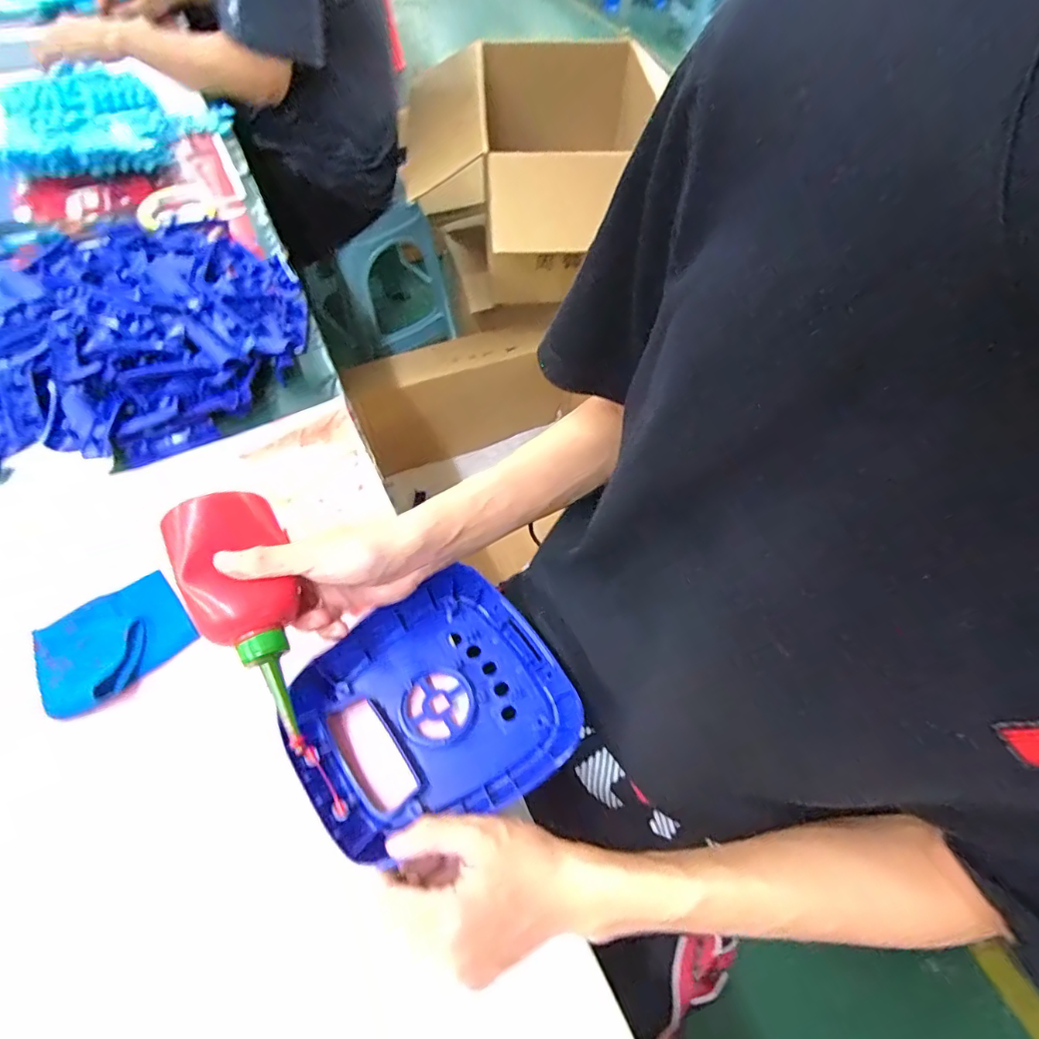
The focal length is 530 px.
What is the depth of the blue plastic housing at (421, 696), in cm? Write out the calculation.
Endpoints: (304, 791), (547, 645)
Real size ≈ 20.4 cm
Size in pixels = √((547 - 304)² + (791 - 645)²) = 283 px
Depth = focal length × real size / size in pixels = 530 × 20.4 / 283 = 38.2 cm
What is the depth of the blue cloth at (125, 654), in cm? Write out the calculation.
Endpoints: (38, 685), (183, 606)
Real size ≈ 12.6 cm
Size in pixels = √((183 - 38)² + (685 - 606)²) = 165 px
Depth = focal length × real size / size in pixels = 530 × 12.6 / 165 = 40.5 cm
